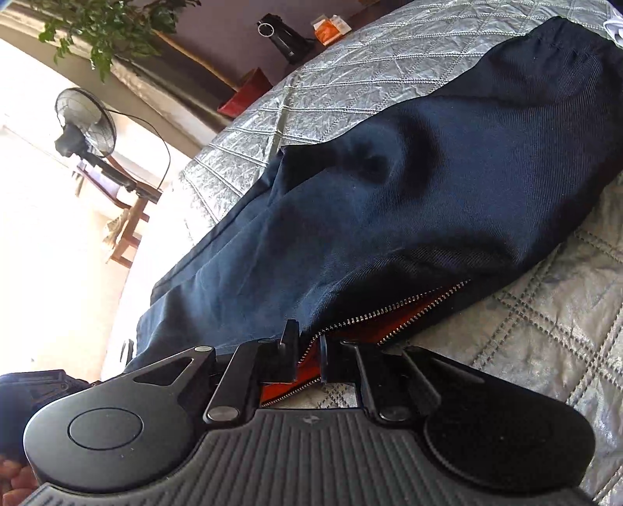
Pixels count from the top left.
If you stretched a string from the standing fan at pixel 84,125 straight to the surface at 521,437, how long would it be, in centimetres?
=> Around 150.0 centimetres, point to point.
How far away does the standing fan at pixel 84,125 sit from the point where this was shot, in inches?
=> Somewhere near 35.0 inches.
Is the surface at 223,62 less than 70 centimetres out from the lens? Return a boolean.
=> False
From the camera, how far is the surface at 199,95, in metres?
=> It's about 1.127 metres away.
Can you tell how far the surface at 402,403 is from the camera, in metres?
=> It's roughly 0.060 metres from the lens.
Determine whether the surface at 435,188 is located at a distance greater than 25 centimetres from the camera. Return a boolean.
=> False
